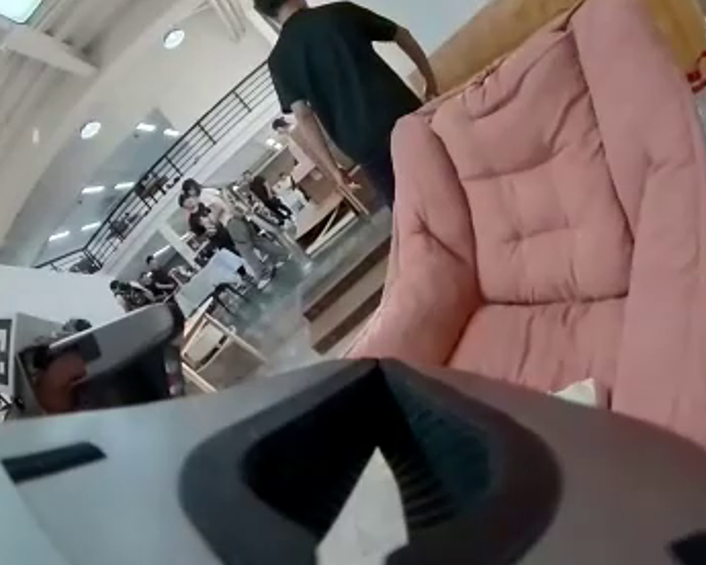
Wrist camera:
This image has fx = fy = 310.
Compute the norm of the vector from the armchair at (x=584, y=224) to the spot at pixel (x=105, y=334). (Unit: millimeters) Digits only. 641
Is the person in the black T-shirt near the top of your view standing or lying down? Standing up
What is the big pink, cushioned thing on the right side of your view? It is a padded armchair.
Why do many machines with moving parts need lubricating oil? Oil reduces friction between the parts, so they wear less and stay cooler.
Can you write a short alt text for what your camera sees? A tilted view of a large, busy indoor space with people in the background and padded furniture close by.
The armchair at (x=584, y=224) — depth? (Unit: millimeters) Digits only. 450
